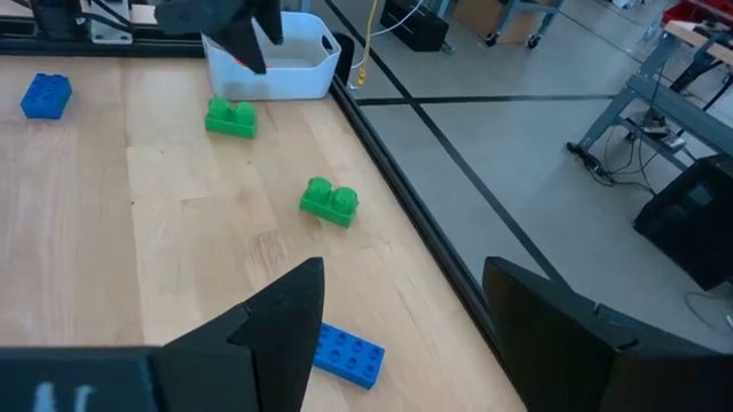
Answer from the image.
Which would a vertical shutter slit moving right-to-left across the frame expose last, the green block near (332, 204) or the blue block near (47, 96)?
The blue block
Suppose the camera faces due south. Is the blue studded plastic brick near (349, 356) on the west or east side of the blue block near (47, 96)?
West
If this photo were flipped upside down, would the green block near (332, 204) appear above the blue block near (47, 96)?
Yes
